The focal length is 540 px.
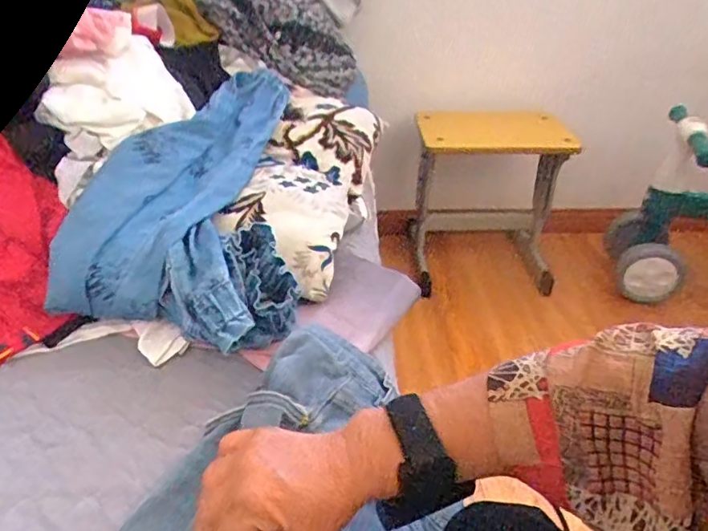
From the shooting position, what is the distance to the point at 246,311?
0.53 meters

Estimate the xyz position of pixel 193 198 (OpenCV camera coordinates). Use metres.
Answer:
(-0.197, -0.082, 0.667)

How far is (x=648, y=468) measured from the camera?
0.30 metres

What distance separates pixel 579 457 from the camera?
31.0cm

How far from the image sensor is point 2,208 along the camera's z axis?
622mm

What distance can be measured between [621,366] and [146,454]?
388 millimetres

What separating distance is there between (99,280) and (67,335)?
93mm

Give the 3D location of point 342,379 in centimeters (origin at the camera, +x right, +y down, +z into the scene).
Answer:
(-1.1, 10.7, 50.6)

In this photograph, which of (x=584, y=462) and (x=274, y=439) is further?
(x=274, y=439)

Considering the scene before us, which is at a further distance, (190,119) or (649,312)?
(649,312)

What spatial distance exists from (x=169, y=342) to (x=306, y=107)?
0.48m

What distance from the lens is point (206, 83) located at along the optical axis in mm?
882

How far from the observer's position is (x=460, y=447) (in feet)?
1.11

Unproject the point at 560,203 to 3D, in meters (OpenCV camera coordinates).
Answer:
(0.600, -0.181, 1.578)

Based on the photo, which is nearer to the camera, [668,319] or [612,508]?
[612,508]

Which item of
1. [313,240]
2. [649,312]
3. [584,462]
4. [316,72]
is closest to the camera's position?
[584,462]

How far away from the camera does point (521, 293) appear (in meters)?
1.39

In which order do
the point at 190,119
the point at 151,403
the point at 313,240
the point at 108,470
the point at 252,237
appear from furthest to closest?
the point at 190,119
the point at 313,240
the point at 252,237
the point at 151,403
the point at 108,470

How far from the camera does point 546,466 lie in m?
0.33

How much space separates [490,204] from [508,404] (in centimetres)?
124.2

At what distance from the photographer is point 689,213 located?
4.234ft

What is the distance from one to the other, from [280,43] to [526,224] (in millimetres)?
926

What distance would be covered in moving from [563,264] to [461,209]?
31.0 cm
